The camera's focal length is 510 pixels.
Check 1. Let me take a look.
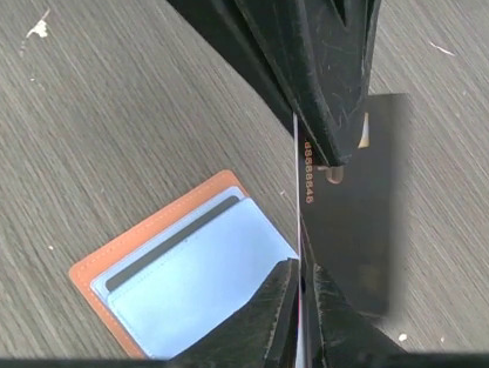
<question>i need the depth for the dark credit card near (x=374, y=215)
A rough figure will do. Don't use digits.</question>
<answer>Sixteen centimetres</answer>
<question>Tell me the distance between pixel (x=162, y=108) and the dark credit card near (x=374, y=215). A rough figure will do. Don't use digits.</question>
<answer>Nineteen centimetres</answer>
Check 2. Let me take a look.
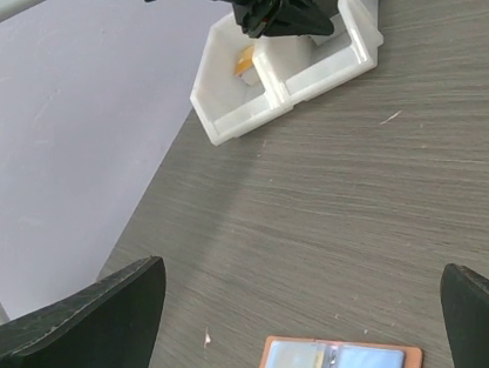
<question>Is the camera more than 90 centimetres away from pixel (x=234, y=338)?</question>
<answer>No</answer>
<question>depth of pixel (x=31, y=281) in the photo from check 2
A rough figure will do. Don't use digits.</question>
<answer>Eighty-one centimetres</answer>
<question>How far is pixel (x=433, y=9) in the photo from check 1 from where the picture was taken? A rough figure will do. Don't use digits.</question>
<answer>Forty-two centimetres</answer>
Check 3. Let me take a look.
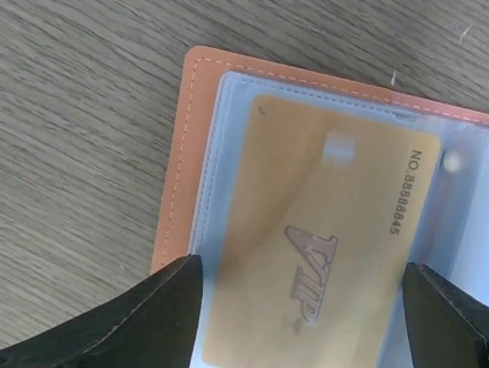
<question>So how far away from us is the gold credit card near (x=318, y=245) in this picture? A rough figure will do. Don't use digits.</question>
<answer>Fifteen centimetres</answer>
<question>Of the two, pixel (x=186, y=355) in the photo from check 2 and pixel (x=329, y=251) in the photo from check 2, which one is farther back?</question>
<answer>Pixel (x=186, y=355) in the photo from check 2</answer>
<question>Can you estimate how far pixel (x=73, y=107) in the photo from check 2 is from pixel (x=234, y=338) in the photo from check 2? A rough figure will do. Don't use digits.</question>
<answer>Forty-eight centimetres</answer>
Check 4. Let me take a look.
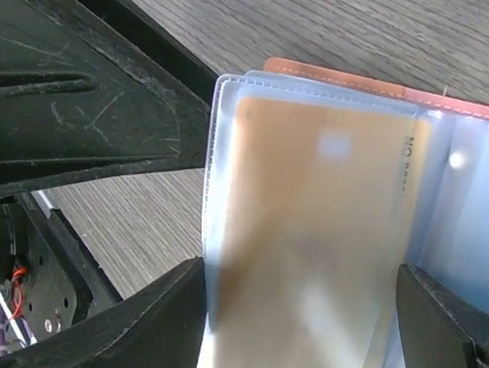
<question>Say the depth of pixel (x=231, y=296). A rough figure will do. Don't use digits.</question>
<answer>Fourteen centimetres</answer>
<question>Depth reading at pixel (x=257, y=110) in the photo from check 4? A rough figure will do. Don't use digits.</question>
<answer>Twelve centimetres</answer>
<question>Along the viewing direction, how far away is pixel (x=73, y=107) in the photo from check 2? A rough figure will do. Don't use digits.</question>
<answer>Eighty-one centimetres</answer>
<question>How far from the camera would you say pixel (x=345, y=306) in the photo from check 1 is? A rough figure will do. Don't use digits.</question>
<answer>Ten centimetres</answer>
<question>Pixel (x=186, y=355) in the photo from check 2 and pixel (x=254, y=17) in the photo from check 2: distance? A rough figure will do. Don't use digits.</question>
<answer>Thirty-six centimetres</answer>
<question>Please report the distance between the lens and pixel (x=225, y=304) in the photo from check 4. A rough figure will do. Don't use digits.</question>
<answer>Fourteen centimetres</answer>
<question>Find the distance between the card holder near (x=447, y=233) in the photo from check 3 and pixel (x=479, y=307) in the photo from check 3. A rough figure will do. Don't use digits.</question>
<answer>Five centimetres</answer>
